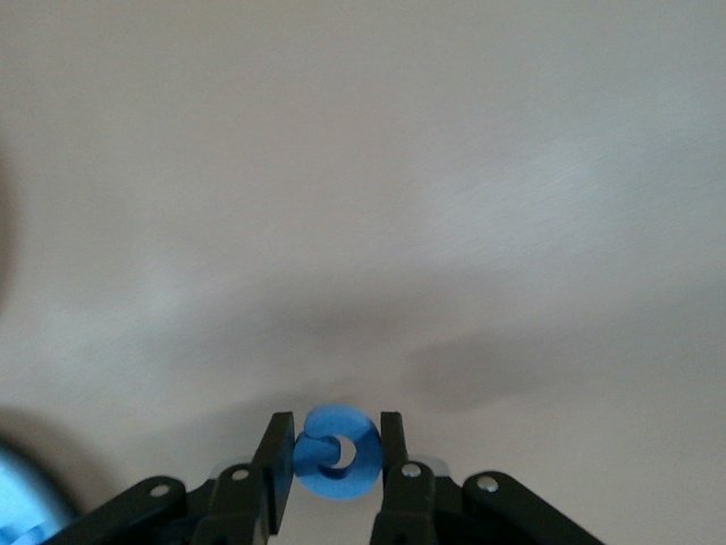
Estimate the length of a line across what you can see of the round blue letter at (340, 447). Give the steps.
True size ≈ 3.2 cm
Endpoints: (324, 498), (354, 407)
Size in the image = √((354 − 324)² + (498 − 407)²) = 96 px
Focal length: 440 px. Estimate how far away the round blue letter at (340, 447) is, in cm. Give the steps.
Depth = focal length × true size ÷ size in the image = 440 × 3.2 ÷ 96 = 14.7 cm
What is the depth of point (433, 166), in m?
0.211
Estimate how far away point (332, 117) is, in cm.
21.7
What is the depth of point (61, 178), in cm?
24.0
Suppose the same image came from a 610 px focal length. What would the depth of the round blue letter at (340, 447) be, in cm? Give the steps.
Depth = focal length × true size ÷ size in the image = 610 × 3.2 ÷ 96 = 20.3 cm
